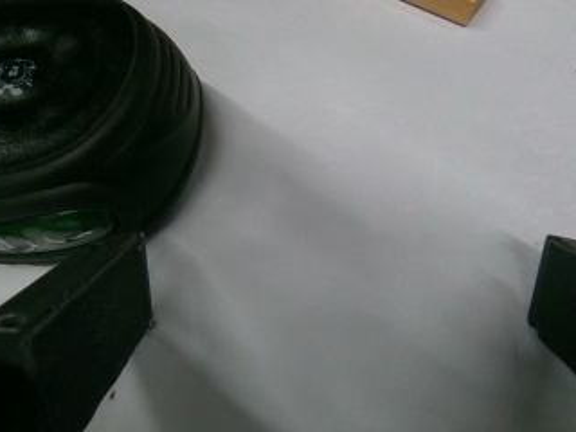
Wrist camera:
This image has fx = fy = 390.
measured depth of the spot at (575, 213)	11.5 centimetres
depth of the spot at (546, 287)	8.1 centimetres
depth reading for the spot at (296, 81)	13.9 centimetres
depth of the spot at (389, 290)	10.8 centimetres
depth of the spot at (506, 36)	14.6 centimetres
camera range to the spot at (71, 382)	6.2 centimetres
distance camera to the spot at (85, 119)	9.2 centimetres
